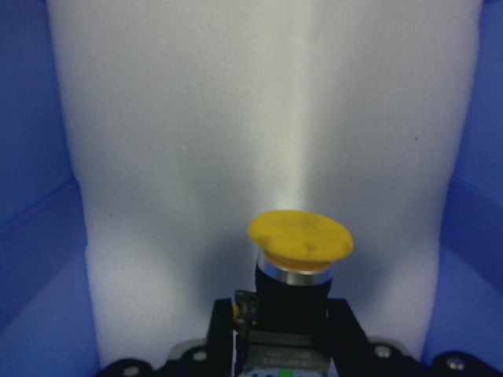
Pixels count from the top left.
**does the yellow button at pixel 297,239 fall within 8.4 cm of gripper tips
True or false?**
true

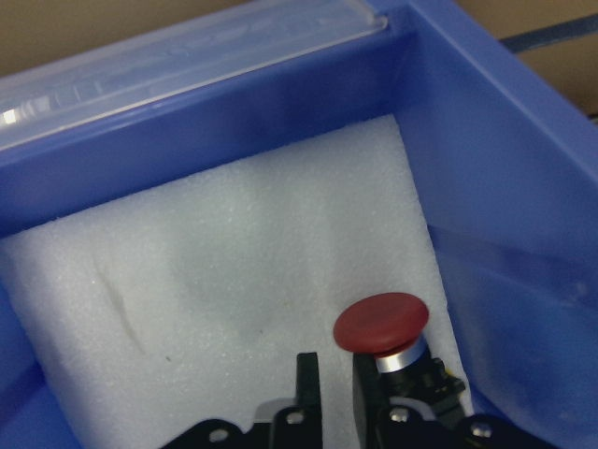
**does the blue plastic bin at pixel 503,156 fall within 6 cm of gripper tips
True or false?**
false

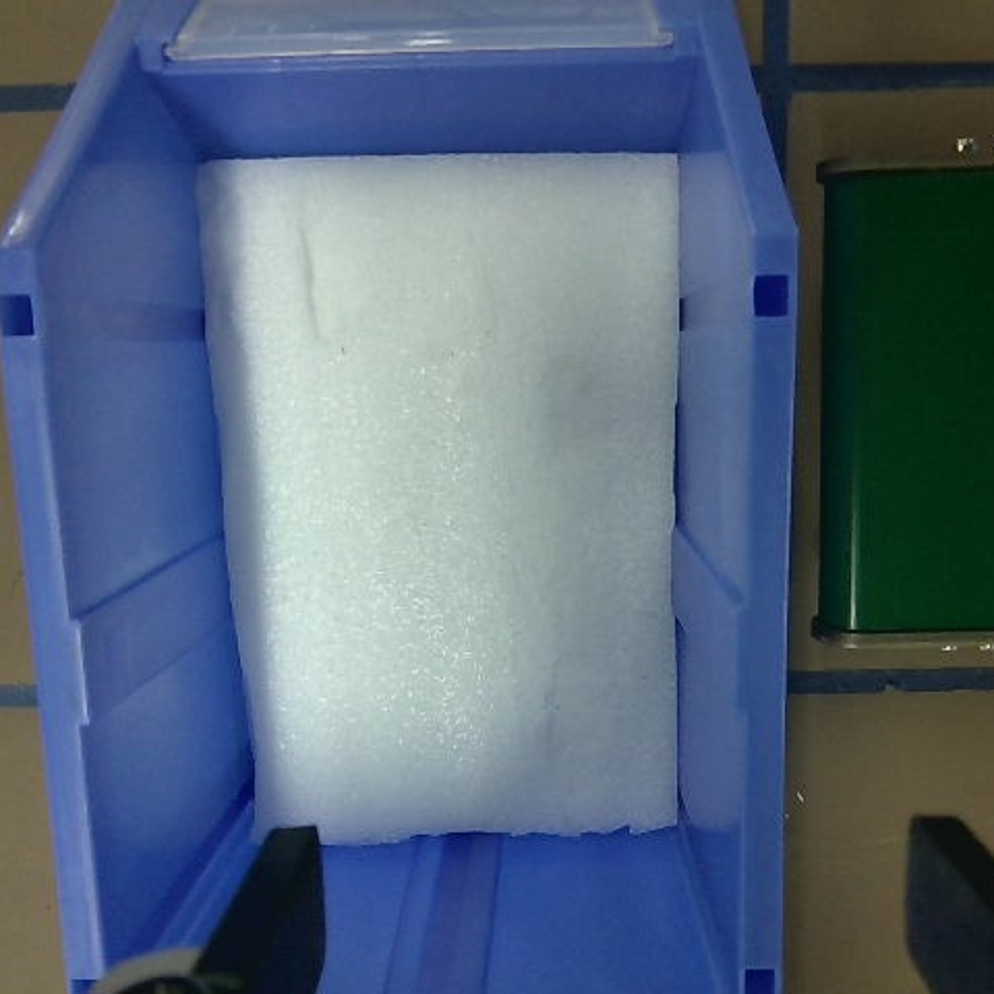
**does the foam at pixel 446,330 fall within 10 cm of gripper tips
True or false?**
false

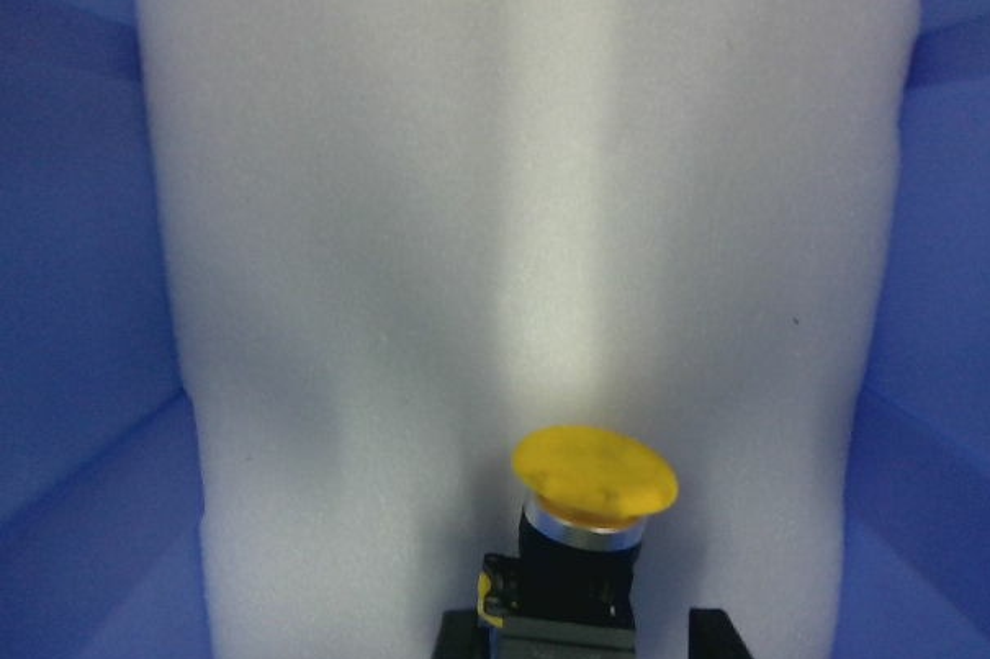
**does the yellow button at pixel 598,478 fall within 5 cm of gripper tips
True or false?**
true

